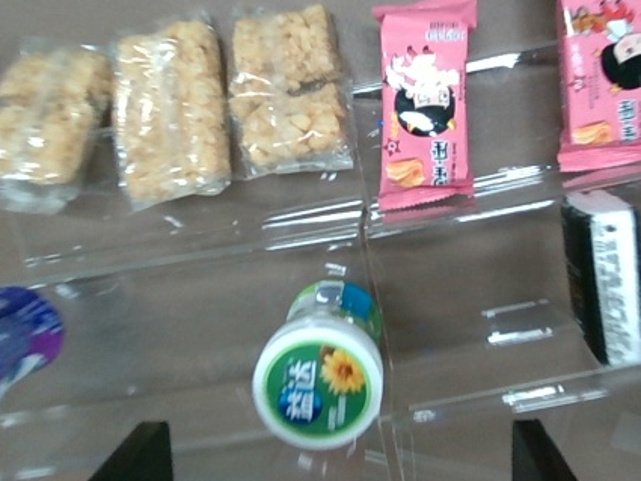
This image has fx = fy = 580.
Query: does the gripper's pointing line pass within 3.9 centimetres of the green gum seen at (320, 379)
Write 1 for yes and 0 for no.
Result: 1
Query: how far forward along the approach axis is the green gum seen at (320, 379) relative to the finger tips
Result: For the fingertips to be even with the green gum seen at (320, 379), the arm must advance 9 centimetres.
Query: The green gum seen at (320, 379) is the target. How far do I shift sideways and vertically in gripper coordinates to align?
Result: The alignment correction needed for the green gum seen at (320, 379) in the tool frame is 2 centimetres left and 2 centimetres down.
